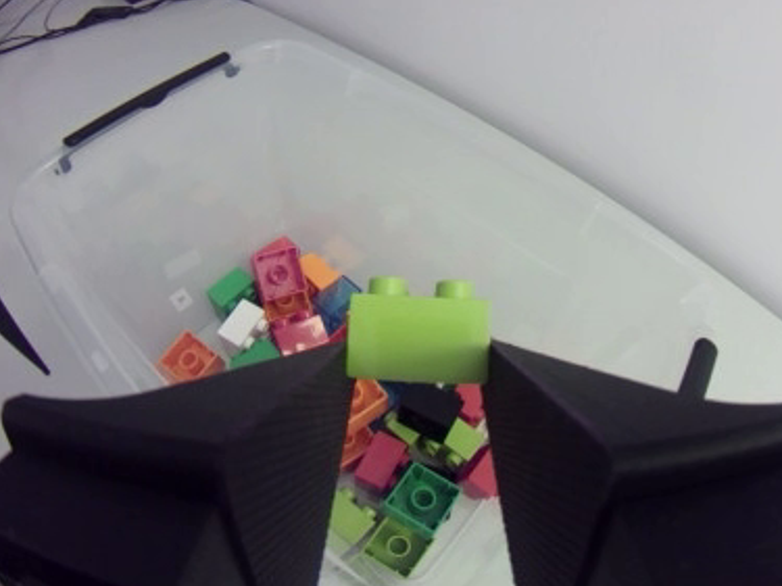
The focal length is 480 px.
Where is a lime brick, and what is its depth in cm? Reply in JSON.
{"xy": [420, 328], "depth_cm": 10.3}
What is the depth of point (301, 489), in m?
0.064
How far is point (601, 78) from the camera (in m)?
0.433
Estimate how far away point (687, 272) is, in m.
0.181
